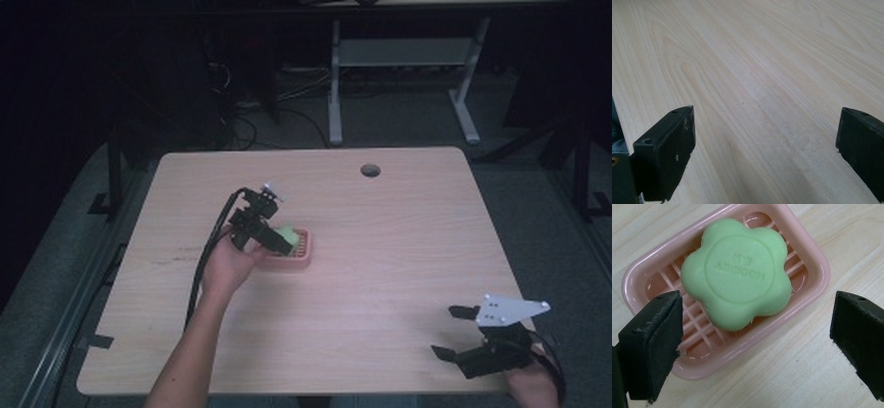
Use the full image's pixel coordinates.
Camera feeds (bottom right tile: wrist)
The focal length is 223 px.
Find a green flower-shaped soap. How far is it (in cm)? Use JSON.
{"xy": [738, 273], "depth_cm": 12.1}
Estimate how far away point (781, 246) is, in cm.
12.9
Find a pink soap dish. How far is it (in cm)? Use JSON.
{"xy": [812, 261], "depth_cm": 15.0}
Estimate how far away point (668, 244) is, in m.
0.14
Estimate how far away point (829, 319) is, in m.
0.17
